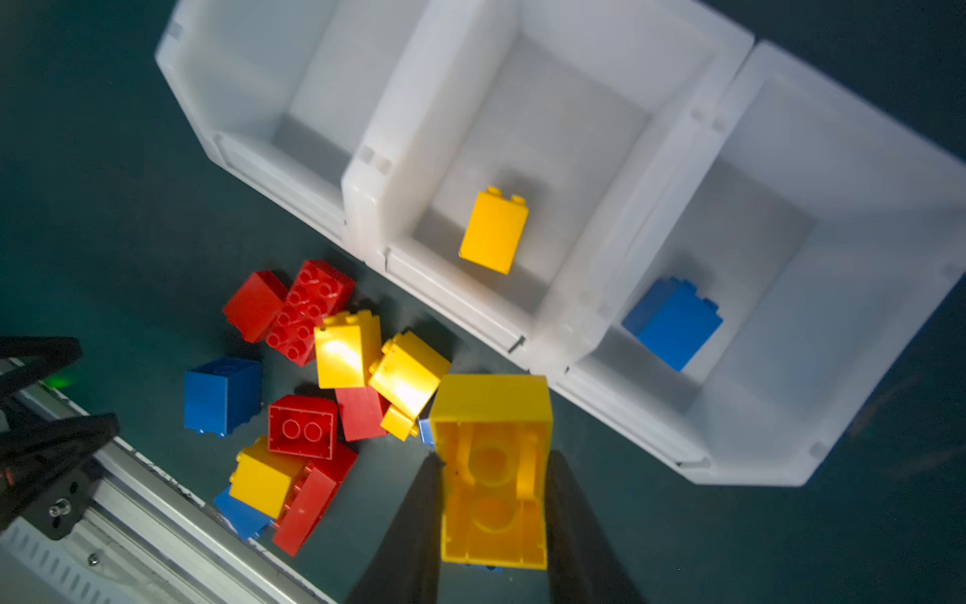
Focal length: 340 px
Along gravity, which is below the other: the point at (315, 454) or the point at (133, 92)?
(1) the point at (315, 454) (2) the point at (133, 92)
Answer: (2) the point at (133, 92)
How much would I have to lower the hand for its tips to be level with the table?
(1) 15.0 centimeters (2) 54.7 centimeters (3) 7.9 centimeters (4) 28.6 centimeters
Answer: (1) 15.0 centimeters
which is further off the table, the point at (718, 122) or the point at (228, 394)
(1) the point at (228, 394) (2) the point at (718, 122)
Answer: (2) the point at (718, 122)
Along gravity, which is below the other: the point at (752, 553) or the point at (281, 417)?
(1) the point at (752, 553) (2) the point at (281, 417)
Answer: (1) the point at (752, 553)
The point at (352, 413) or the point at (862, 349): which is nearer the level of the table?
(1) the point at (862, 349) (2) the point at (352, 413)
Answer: (2) the point at (352, 413)
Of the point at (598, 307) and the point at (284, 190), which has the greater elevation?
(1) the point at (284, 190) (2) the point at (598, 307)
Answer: (2) the point at (598, 307)
